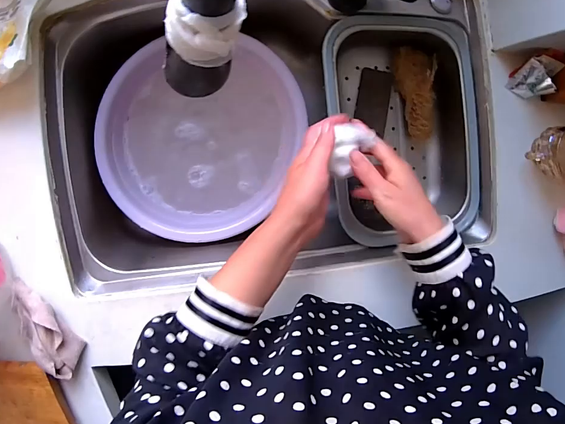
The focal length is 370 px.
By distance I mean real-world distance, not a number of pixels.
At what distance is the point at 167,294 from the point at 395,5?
511 millimetres

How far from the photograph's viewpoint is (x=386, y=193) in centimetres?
34.8

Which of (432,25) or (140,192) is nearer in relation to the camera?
(432,25)

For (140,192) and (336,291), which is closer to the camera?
(336,291)

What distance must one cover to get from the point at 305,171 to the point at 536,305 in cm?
65.0

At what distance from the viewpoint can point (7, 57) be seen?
0.328 meters

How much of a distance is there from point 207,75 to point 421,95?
1.288ft

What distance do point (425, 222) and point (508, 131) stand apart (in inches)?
10.30

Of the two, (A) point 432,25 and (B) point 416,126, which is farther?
(B) point 416,126

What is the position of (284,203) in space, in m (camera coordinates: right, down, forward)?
(0.002, -0.008, 0.350)

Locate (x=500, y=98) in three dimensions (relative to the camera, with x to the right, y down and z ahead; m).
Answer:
(0.309, -0.172, 0.452)

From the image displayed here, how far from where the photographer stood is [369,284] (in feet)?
1.610

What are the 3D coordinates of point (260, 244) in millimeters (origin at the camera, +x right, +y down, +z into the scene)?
(-21, 30, 344)

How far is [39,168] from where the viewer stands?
0.421 meters

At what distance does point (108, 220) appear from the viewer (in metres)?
0.572

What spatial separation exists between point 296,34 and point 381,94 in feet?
0.589

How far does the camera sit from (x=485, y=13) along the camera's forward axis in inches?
16.76

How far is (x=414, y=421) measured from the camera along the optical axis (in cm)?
22.9

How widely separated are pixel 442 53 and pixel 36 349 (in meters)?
0.746

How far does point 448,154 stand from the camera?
1.789ft

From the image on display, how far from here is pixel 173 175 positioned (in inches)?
23.45
